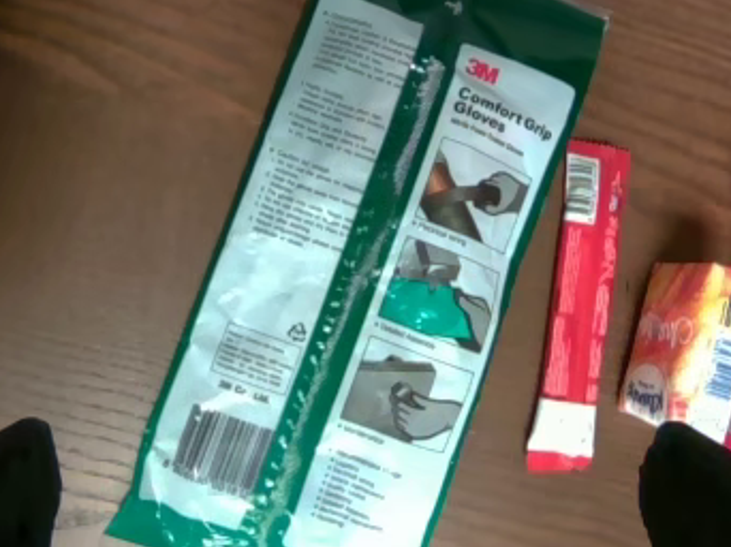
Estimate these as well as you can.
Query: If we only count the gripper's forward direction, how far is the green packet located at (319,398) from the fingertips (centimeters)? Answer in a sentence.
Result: Depth-wise, along the approach, the green packet located at (319,398) lies in front of the fingers by 16.8 centimeters.
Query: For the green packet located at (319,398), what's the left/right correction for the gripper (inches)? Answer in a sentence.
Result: Taken left-right from the claw, the green packet located at (319,398) is located 0.4 inches to the left.
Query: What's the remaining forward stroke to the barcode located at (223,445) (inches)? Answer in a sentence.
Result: Looking down the gripper's axis, the fingertips are behind the barcode located at (223,445) by 6.1 inches.
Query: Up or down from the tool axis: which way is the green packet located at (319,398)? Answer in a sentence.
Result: For pointing at the green packet located at (319,398), the required vertical shift in the gripper's frame is down.
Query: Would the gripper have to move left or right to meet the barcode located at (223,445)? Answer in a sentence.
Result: To reach the barcode located at (223,445), the hand has to go left.
